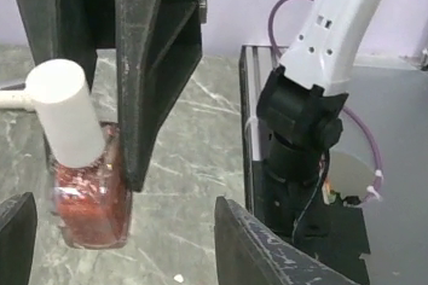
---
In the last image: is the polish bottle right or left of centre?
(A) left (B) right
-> (A)
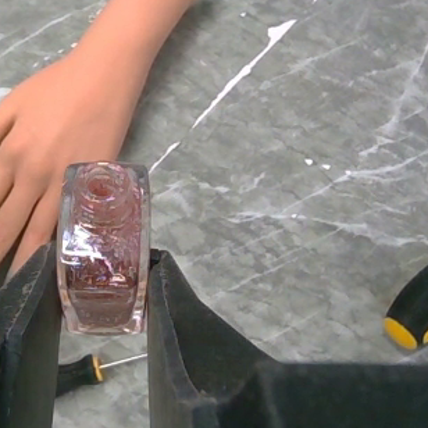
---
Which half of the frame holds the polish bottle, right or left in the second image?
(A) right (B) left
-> (B)
